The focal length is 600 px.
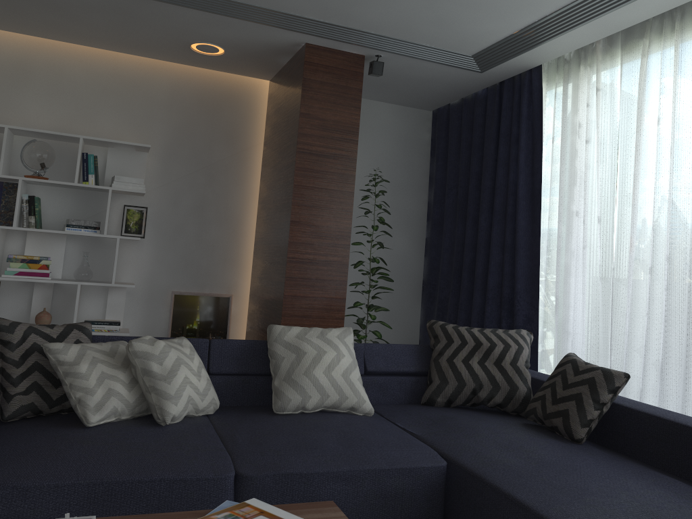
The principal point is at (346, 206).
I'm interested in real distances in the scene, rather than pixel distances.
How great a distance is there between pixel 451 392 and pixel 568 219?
5.16ft

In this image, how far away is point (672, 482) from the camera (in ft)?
7.13

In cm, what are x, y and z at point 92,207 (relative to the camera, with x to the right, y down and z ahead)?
(-200, 1, 471)

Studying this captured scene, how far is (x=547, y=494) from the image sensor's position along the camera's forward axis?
1989 millimetres

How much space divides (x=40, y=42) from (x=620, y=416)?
4661 millimetres

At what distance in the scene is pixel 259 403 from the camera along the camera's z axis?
9.59 ft

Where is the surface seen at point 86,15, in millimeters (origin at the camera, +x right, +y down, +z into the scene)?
(-1751, -1286, 4034)

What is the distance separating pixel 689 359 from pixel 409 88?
2957 millimetres

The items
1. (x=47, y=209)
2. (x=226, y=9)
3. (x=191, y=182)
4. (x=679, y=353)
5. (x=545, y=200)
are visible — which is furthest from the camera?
(x=191, y=182)

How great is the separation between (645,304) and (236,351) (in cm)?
229

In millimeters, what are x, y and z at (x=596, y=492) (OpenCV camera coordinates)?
(847, 967, 2018)

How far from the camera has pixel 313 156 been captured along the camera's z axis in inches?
164

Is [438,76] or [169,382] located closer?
[169,382]

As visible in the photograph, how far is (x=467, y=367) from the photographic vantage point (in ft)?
10.3

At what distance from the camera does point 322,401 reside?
9.04ft

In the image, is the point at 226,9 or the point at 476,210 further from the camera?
the point at 476,210

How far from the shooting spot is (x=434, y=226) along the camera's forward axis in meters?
5.46

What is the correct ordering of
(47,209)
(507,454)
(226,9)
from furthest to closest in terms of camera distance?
(47,209) → (226,9) → (507,454)

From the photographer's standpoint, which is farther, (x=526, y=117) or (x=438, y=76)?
(x=438, y=76)

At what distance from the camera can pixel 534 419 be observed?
286 centimetres

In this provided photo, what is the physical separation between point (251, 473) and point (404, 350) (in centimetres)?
145

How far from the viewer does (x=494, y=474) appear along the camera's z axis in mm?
2164

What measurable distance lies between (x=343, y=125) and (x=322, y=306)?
1288 mm
